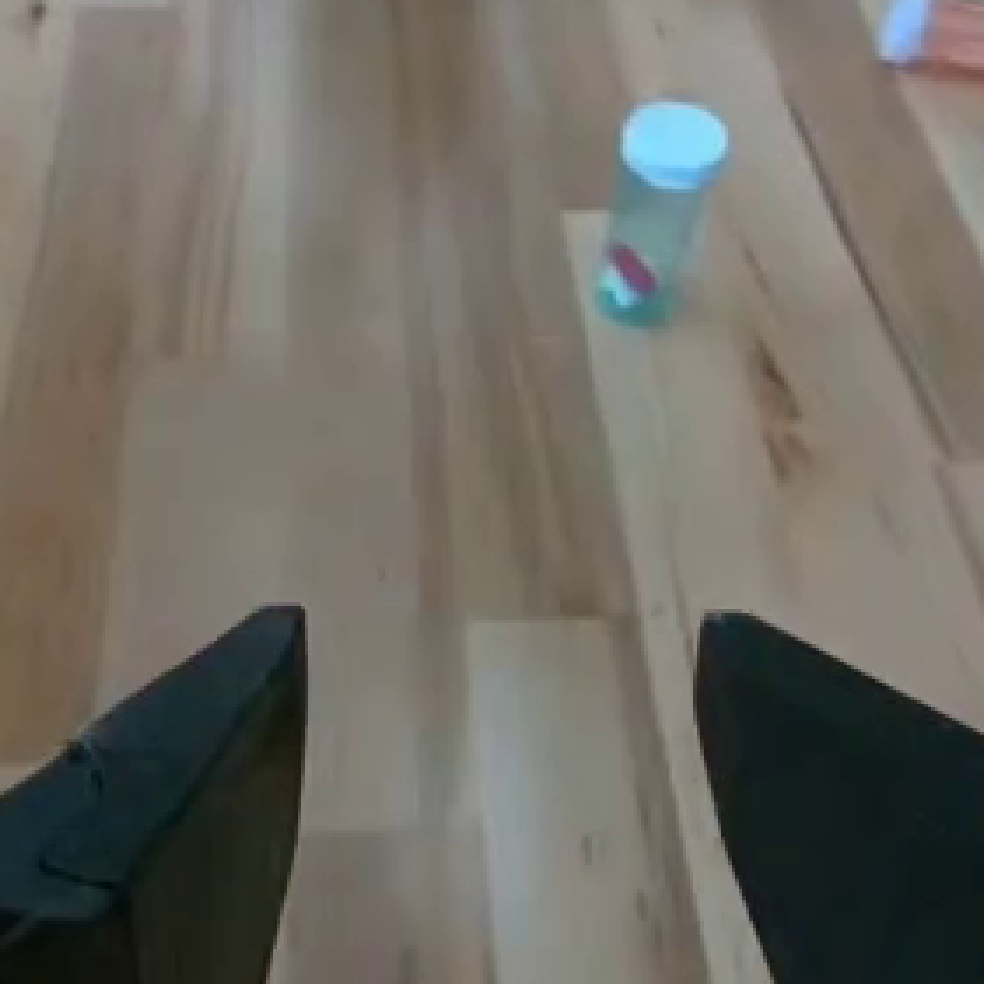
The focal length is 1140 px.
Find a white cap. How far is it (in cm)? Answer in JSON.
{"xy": [674, 131], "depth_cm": 29.2}
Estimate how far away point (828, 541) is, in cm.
29.6
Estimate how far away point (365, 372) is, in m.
0.323
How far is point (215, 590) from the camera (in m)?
0.283
